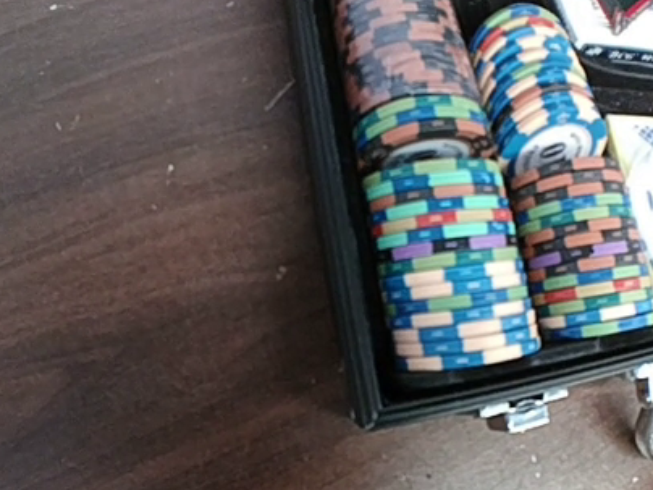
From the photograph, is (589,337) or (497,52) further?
(497,52)

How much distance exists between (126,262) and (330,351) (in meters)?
0.069

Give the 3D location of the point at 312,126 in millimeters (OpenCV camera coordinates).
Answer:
(-4, -32, 146)

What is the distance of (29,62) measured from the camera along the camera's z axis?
0.579 ft

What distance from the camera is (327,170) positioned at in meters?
0.141

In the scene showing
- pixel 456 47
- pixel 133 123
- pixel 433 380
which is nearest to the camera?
pixel 433 380

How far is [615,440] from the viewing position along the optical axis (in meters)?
0.164

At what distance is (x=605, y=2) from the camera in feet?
0.594

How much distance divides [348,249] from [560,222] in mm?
58

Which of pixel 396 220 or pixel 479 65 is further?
pixel 479 65

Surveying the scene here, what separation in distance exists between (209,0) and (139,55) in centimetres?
3.4

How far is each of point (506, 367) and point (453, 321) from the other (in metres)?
0.021

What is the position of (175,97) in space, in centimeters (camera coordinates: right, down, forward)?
(-5.2, -5.1, 17.8)

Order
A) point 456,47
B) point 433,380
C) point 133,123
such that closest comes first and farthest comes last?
point 433,380
point 456,47
point 133,123

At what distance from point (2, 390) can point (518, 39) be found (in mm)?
193

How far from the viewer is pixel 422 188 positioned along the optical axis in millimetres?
133

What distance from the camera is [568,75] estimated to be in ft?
0.497

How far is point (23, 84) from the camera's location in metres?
0.174

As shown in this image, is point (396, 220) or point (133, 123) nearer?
point (396, 220)

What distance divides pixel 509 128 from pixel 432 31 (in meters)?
0.037

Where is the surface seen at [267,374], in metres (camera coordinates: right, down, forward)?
(-0.018, 0.038, 0.157)

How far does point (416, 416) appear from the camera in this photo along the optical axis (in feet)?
0.415

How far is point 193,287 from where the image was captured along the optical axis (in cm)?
16.1
